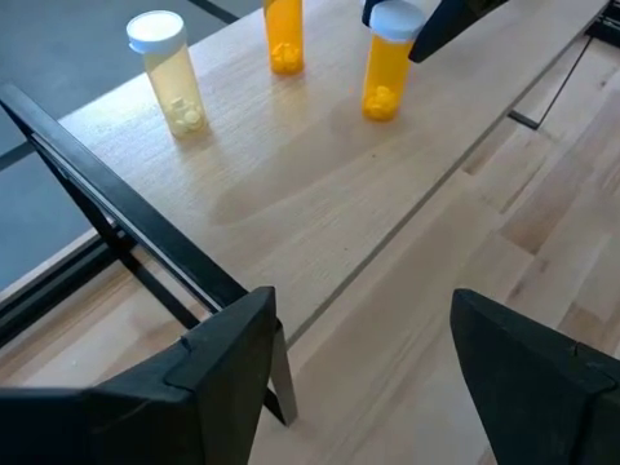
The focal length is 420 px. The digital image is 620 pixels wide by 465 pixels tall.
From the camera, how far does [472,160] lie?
426 millimetres

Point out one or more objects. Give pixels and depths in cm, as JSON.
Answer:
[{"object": "upright orange bottle", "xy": [382, 70], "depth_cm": 22.1}]

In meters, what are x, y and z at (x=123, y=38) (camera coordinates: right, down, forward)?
(-0.880, -0.919, 2.023)

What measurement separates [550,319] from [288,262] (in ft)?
0.826

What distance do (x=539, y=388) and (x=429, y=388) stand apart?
253 mm

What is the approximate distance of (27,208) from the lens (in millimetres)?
1484

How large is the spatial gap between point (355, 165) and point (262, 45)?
127 mm

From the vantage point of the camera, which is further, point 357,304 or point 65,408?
point 357,304

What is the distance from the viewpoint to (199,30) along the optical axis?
6.744 ft

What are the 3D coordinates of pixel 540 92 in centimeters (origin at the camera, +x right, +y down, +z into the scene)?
(27.5, -16.7, 48.3)

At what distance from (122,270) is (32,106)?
178mm

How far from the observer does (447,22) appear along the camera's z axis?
205 mm

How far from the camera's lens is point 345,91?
26.2cm

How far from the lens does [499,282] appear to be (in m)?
0.348

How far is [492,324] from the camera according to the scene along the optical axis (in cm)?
8.3

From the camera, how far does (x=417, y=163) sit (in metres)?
0.227

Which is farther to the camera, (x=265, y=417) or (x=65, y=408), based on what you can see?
(x=265, y=417)

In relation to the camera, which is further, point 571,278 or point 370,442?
point 571,278
